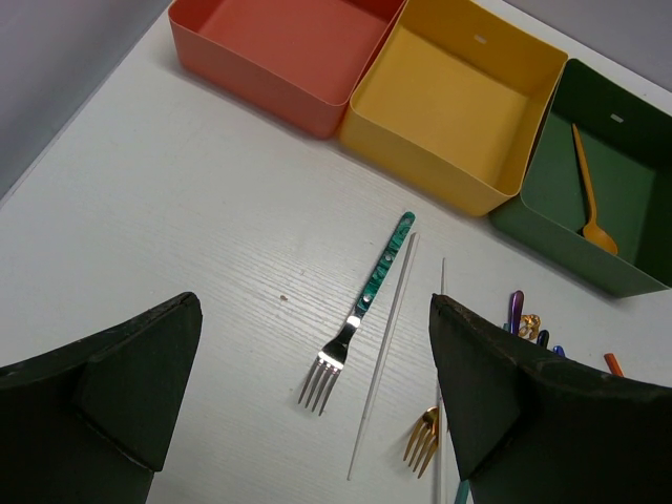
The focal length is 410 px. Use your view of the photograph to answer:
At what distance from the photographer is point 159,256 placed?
14.31 inches

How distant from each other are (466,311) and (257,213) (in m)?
0.297

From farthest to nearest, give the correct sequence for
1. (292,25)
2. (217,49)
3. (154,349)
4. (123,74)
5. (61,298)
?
(292,25), (123,74), (217,49), (61,298), (154,349)

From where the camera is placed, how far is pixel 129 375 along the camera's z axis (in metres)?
0.097

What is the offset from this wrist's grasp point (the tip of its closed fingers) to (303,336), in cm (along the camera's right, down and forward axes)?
(-1.6, 5.5, 21.8)

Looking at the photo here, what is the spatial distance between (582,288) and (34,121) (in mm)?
570

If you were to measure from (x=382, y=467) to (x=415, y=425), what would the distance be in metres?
0.045

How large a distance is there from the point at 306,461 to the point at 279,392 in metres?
0.060

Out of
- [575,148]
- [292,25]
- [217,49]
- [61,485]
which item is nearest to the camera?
[61,485]

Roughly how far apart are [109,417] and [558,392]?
0.292 ft

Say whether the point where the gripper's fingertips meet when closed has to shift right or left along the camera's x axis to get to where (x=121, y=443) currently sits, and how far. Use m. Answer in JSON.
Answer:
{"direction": "left", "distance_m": 0.042}

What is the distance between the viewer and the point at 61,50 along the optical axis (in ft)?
1.266

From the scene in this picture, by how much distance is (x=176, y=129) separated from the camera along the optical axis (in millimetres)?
400

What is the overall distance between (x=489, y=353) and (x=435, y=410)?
30.5 centimetres

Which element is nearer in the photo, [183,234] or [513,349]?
[513,349]

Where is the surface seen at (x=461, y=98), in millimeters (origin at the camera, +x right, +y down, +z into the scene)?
(156, -185, 480)

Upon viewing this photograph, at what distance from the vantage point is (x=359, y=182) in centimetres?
42.2

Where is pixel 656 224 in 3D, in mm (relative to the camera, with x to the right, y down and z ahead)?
(370, -36, 458)

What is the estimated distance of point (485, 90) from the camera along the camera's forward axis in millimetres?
491

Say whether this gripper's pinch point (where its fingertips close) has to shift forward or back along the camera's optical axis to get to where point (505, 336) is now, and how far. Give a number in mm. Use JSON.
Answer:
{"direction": "back", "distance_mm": 50}

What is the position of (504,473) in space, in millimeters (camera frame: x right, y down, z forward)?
(37, 45, 85)

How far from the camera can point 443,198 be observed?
42.7cm

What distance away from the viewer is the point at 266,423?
341 millimetres

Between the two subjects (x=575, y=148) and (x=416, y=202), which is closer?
(x=416, y=202)

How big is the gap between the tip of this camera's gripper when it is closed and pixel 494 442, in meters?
0.076

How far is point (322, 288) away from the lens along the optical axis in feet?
1.256

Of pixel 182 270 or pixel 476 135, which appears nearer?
pixel 182 270
